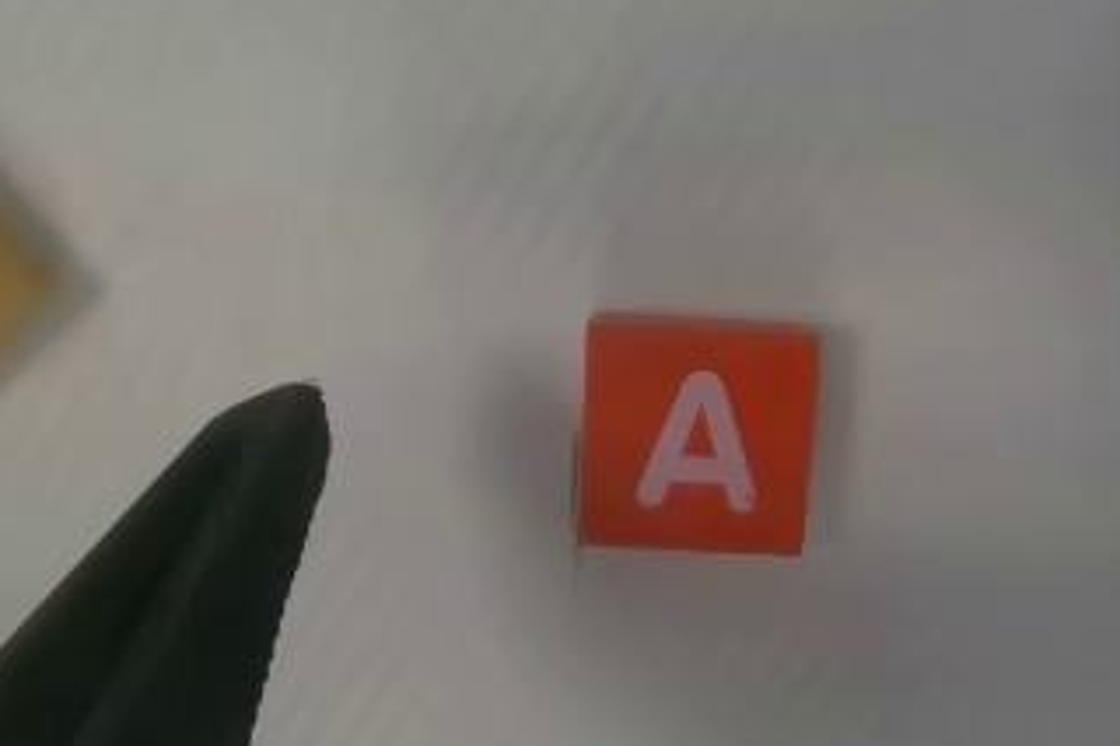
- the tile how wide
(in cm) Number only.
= 2.9
